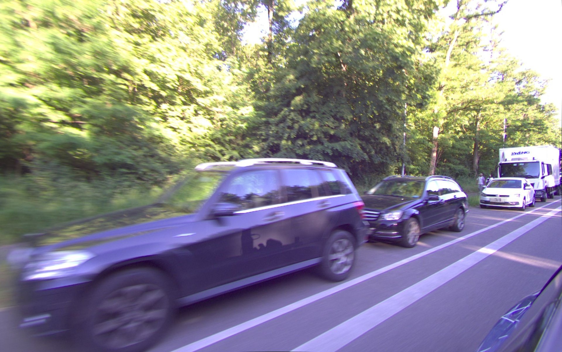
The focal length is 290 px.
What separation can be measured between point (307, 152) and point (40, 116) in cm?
1026

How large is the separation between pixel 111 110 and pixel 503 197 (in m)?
16.0

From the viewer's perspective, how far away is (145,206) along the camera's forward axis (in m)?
3.83

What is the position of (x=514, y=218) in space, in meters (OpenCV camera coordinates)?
(8.15, 1.50, 9.98)

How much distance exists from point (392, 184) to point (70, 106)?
9657mm

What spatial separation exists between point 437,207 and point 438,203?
0.20 m

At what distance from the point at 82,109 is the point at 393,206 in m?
8.73

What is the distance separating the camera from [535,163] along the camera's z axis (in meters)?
18.4

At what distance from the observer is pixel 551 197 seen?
769 inches

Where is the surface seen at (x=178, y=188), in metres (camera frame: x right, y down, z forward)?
(-1.37, 0.21, 4.03)

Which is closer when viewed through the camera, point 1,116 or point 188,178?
point 188,178

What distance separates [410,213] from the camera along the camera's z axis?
5873mm

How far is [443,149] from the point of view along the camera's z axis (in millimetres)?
28824

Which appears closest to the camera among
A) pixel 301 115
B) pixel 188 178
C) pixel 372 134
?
pixel 188 178

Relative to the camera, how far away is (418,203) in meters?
6.32

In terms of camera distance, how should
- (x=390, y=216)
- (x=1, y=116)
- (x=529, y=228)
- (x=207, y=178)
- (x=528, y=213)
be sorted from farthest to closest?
(x=528, y=213)
(x=1, y=116)
(x=529, y=228)
(x=390, y=216)
(x=207, y=178)

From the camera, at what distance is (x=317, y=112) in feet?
47.1

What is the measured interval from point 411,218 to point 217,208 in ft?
13.1

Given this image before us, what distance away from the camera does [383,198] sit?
21.5 ft

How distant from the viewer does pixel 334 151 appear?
1422 centimetres

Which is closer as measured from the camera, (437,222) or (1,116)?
(437,222)

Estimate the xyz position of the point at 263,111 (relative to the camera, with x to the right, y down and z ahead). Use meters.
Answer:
(-0.74, -3.14, 15.60)

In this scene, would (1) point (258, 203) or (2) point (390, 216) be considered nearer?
(1) point (258, 203)
